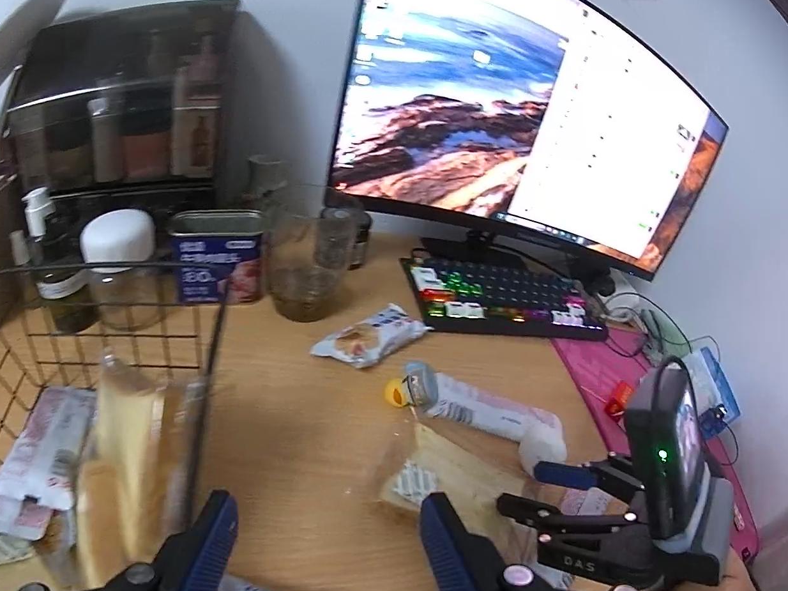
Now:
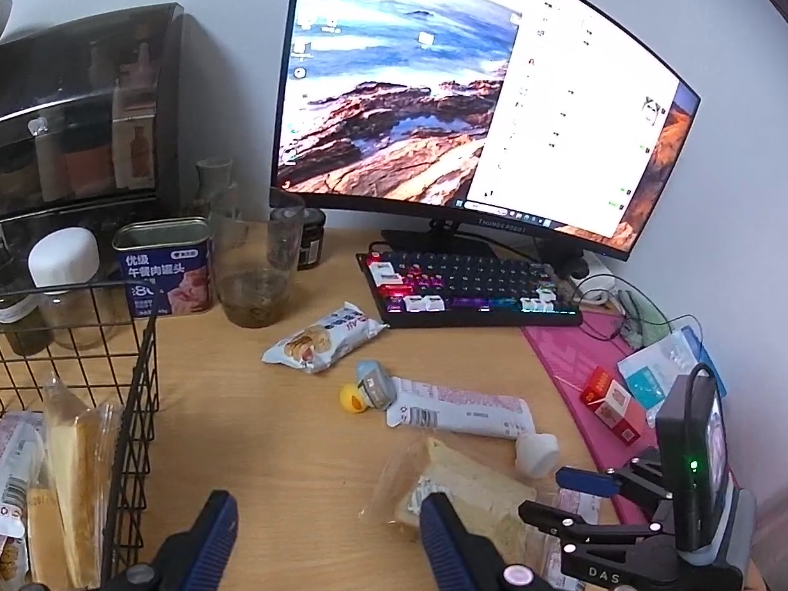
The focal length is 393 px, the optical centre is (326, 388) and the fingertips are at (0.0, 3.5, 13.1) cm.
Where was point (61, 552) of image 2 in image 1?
[116, 526]
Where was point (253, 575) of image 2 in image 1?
[301, 558]
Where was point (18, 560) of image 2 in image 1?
[63, 534]
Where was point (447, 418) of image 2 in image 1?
[482, 419]
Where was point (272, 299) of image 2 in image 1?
[322, 296]
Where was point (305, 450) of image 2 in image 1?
[351, 440]
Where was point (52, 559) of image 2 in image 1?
[108, 532]
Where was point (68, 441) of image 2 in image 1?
[140, 411]
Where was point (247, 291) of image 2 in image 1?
[299, 286]
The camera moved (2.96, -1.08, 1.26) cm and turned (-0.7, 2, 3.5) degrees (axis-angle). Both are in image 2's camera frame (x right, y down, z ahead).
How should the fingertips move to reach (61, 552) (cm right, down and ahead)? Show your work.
Match in image 1: (116, 526)
Lens distortion: too large to triangulate
Depth by eye ≈ 16.2 cm
Right of the camera ≈ -14.2 cm
Down from the camera ≈ 8.8 cm
Offset = (right, down, depth) − fingertips = (-14.2, 8.8, 16.2) − (0.0, 3.5, 13.1) = (-14.2, 5.3, 3.1) cm
Between the fingers? no
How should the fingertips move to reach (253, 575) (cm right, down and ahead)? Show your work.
Match in image 1: (301, 558)
Lens distortion: too large to triangulate
Depth by eye ≈ 23.6 cm
Right of the camera ≈ -4.8 cm
Down from the camera ≈ 12.4 cm
Offset = (right, down, depth) − fingertips = (-4.8, 12.4, 23.6) − (0.0, 3.5, 13.1) = (-4.8, 8.9, 10.5) cm
Between the fingers? no
